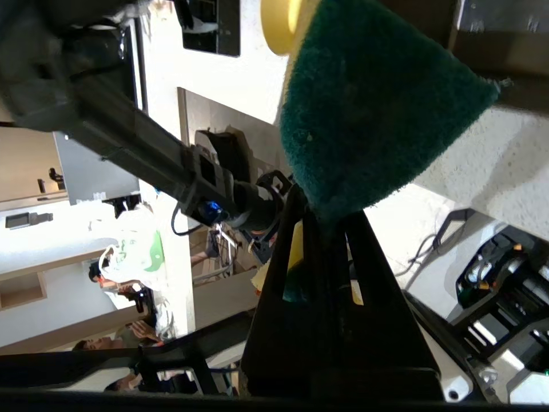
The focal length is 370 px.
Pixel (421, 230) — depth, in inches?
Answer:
49.3
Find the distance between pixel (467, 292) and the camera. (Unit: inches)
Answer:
43.0
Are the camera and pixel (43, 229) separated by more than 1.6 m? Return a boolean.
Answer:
true
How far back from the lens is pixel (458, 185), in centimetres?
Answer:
37.6
